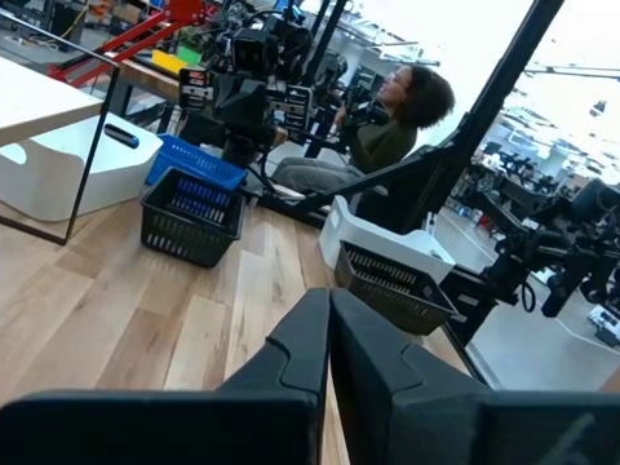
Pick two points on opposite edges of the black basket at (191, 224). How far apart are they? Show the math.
Physical size ≈ 11.3 cm
Edge pixels: (141, 200), (237, 237)
Apparent size = √((237 - 141)² + (237 - 200)²) = 103 px
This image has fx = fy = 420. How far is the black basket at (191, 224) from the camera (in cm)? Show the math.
Depth = focal length · physical size / apparent size = 420 · 11.3 / 103 = 46.1 cm
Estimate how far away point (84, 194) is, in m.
0.454
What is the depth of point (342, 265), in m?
0.582
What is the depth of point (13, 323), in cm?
30.6
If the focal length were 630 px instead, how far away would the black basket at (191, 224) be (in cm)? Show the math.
Depth = focal length · physical size / apparent size = 630 · 11.3 / 103 = 69.1 cm
